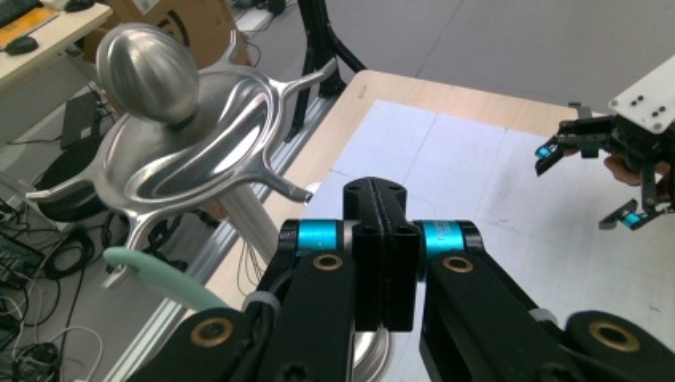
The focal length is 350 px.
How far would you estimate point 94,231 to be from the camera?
146.4 cm

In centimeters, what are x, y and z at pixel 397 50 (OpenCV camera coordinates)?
(30.9, -73.0, 179.4)

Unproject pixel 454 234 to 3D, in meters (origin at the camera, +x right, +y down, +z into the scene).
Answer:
(0.030, 0.011, 0.089)

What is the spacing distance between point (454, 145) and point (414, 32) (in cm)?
147.9

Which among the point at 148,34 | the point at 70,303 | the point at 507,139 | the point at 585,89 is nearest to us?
the point at 148,34

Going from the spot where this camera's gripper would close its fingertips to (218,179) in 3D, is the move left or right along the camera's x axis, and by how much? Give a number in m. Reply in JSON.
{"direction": "left", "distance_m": 0.053}

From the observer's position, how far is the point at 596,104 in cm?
137.2

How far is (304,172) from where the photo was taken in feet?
2.132

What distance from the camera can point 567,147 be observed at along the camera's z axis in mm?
418

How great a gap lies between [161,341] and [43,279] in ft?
2.107

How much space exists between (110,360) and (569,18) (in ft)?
8.003

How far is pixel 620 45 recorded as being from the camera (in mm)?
1535

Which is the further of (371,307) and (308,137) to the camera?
(308,137)

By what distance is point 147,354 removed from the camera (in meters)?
1.121

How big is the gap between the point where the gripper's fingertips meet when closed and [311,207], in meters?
0.471

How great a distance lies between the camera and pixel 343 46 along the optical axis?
147.0cm

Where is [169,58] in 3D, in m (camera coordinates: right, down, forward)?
(-0.059, -0.046, 0.121)

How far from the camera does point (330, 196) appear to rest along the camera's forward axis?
1.927 ft

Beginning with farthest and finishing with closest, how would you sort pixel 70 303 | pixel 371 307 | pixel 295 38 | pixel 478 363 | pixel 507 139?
pixel 295 38, pixel 70 303, pixel 507 139, pixel 371 307, pixel 478 363

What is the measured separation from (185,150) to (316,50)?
143.9 centimetres

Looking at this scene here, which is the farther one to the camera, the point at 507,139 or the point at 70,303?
the point at 70,303

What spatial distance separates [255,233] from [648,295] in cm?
49.5

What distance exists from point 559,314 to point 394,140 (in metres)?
0.364

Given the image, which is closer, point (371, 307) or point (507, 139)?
point (371, 307)

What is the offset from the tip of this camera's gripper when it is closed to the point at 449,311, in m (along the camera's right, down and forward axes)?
(0.011, 0.014, -0.051)

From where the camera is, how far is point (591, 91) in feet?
4.638

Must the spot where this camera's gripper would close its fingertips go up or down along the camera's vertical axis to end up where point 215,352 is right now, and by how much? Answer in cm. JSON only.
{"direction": "down", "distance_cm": 1.7}
